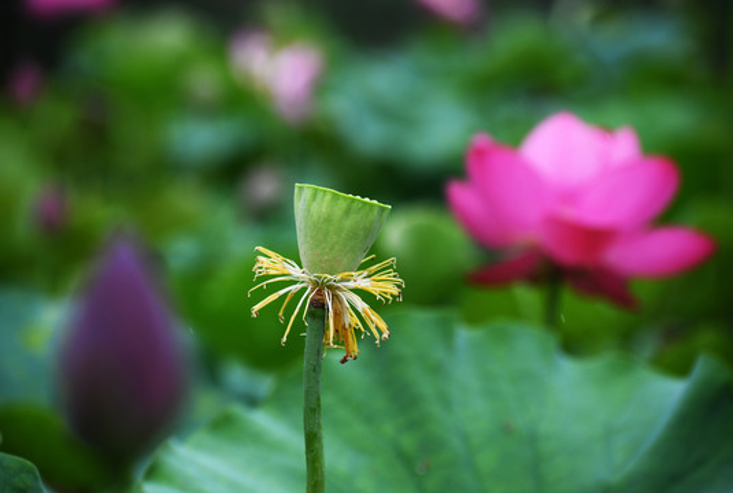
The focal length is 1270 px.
Distance (the purple lotus bud at pixel <121, 358>, the green seed pod at pixel <334, 228>)	18.0 cm
measured depth of the green seed pod at pixel <334, 228>	52.1 cm
the purple lotus bud at pixel <121, 358> camera range	64.6 cm
distance camera to the pink lotus flower at pixel <576, 208>	86.4 cm
farther object (the pink petal at pixel <659, 252> | the withered yellow stamen at pixel <332, 297>)	The pink petal
the surface at <154, 325>-the surface at <567, 128> closer to camera	The surface at <154, 325>
